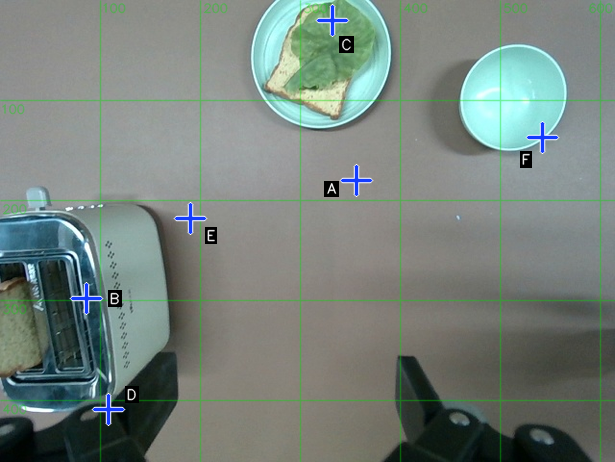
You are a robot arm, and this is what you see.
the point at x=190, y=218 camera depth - 60 cm
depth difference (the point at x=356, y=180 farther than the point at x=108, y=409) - 46 cm
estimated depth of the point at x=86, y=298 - 44 cm
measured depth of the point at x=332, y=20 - 51 cm
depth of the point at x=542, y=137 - 50 cm
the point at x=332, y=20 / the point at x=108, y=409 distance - 54 cm
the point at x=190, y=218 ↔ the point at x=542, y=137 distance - 53 cm
